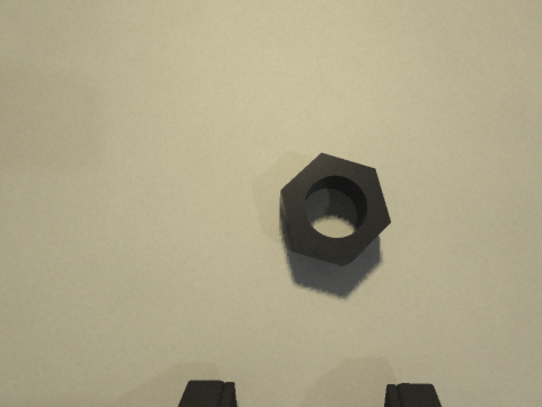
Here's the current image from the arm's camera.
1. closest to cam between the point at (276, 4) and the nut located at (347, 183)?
The nut located at (347, 183)
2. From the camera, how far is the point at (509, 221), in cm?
12.4 cm
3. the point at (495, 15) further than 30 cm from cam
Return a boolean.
False
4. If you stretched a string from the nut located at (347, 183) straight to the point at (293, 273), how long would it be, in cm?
2.9 cm
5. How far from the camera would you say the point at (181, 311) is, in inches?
4.7 in
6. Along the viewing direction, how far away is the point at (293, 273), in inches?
4.8 in
